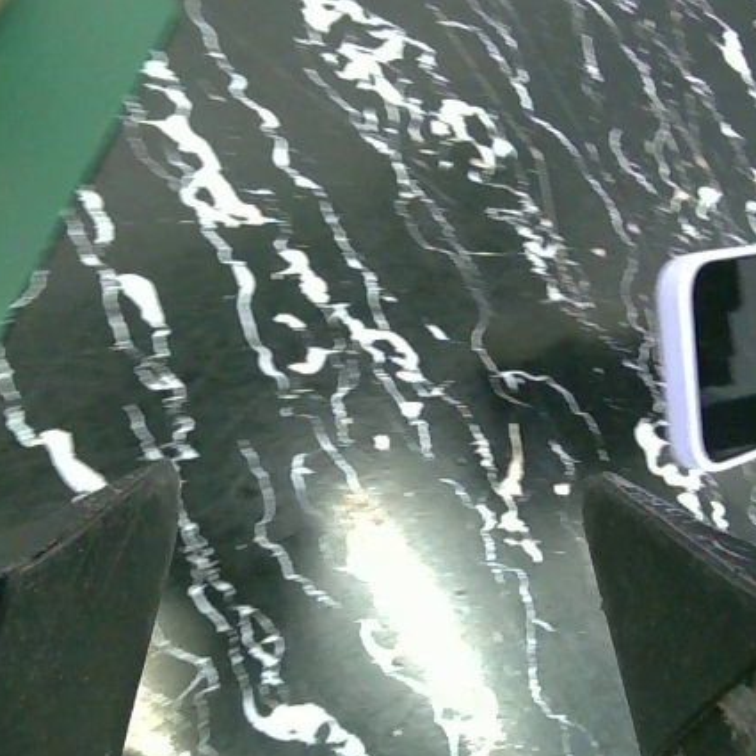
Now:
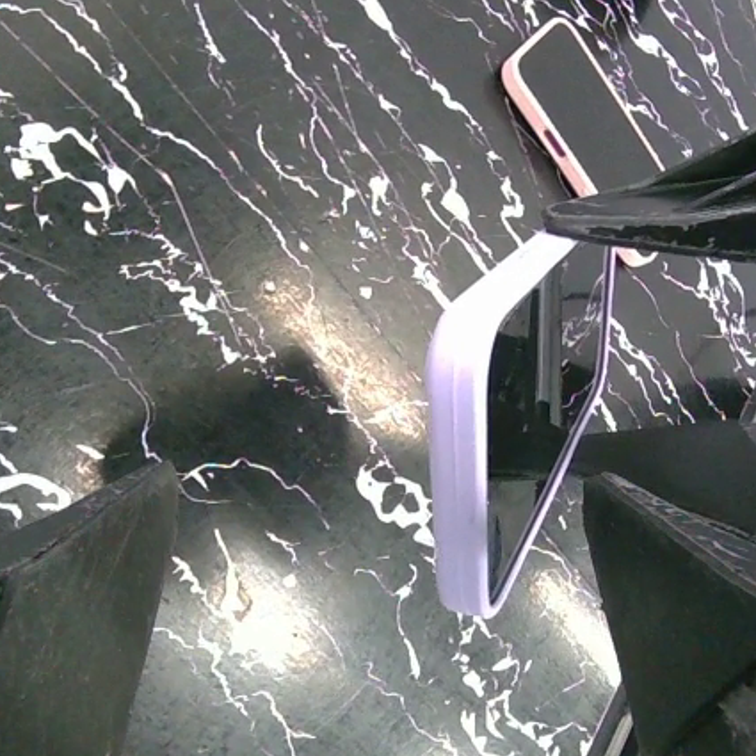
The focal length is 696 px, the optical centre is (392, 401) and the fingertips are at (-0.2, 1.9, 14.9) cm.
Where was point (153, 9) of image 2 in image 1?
[554, 36]
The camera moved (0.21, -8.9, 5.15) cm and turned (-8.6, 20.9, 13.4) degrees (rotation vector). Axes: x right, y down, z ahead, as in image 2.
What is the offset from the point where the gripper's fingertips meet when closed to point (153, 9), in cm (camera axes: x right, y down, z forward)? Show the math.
Match in image 1: (554, 36)
Lens distortion: small
With the camera's turn undone = (554, 36) rotated by (8.6, -20.9, -13.4) degrees = (190, -112)
Parallax in y = -112 − 9 = -121 px
Pixels from centre = -112 − 401 = -513 px
Depth = (focal length × move down − pixels from centre × move ahead) ÷ parallax = (696 × (-8.9) − (-513) × 5.15) ÷ (-121) = (-6194.4 − (-2641.95)) ÷ (-121) = -3552.45 ÷ (-121) = 29.4 cm
Right of the camera ≈ -10.2 cm
Down from the camera ≈ -16.8 cm
From the fingertips = (right, down, depth) − fingertips = (-10.2, -16.8, 29.4) − (-0.2, 1.9, 14.9) = (-10.0, -18.7, 14.5) cm
Would the fingertips close on that exact spot? no
